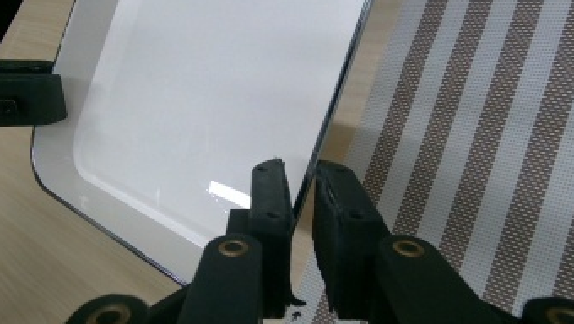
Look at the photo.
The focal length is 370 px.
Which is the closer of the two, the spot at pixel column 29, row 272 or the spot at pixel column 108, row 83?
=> The spot at pixel column 108, row 83 is the nearer one.
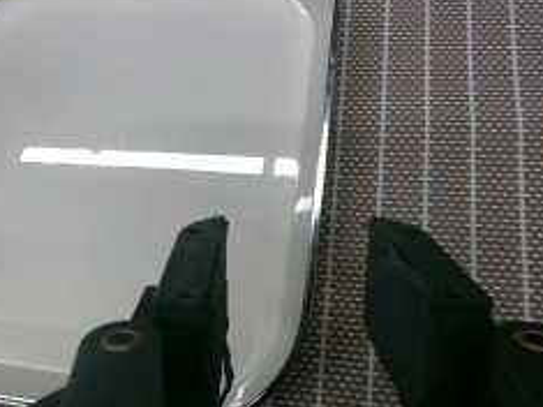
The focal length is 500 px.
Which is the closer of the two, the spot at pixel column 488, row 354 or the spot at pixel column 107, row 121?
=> The spot at pixel column 488, row 354 is the nearer one.
